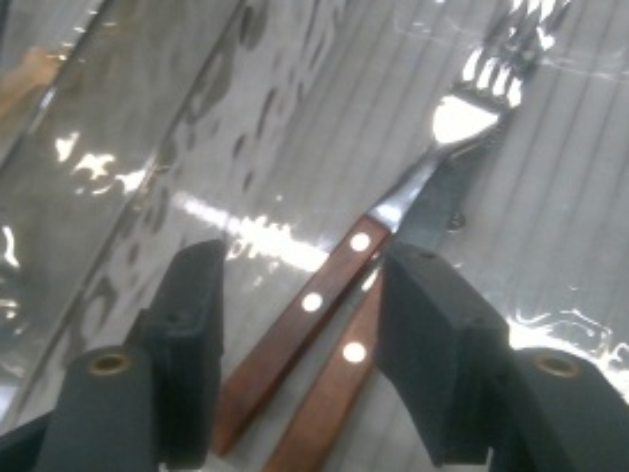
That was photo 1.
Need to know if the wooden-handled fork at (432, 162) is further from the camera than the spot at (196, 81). Yes
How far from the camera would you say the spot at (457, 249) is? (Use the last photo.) 7.5 inches
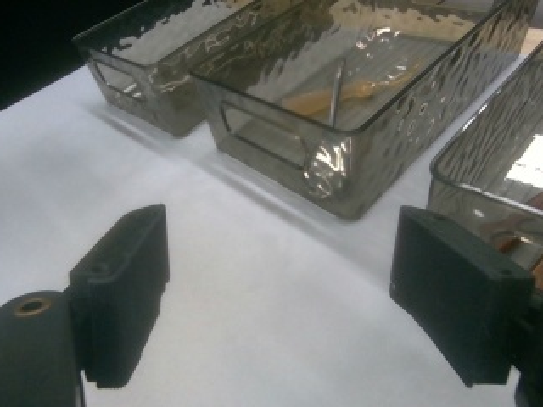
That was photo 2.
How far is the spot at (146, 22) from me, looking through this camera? 16.9 inches
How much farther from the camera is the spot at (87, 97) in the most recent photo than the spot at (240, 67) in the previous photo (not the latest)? 11.2 inches
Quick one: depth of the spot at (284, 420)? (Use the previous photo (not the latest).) 6.9 inches
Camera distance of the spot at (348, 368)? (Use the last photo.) 7.5 inches
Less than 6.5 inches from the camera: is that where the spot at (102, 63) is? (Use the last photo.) No
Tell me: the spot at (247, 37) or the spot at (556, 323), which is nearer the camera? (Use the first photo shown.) The spot at (247, 37)
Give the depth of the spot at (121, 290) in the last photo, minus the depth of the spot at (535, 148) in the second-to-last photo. -5.2 inches
